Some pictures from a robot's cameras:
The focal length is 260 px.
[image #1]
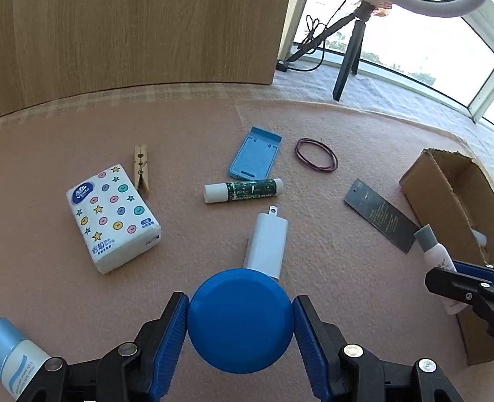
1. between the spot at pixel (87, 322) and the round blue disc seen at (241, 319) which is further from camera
the spot at pixel (87, 322)
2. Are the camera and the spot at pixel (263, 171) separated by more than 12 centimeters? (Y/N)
Y
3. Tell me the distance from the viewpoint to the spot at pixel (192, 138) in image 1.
approximately 27.4 centimeters
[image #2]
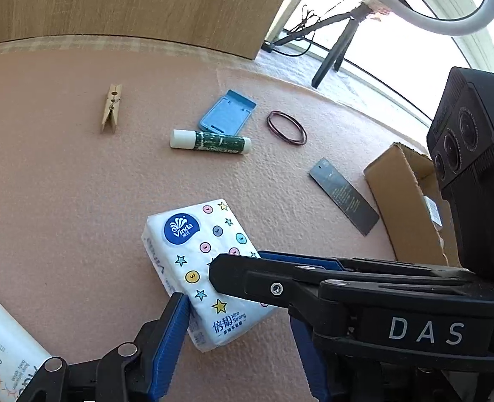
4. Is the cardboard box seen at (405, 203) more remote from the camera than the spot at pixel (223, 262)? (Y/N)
Y
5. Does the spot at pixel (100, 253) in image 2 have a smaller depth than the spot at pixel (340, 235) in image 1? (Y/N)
Y
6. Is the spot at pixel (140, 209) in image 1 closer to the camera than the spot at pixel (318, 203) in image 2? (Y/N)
Y
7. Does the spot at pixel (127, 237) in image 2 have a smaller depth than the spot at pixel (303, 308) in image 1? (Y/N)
N
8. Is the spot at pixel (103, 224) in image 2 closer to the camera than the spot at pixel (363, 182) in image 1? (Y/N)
Y
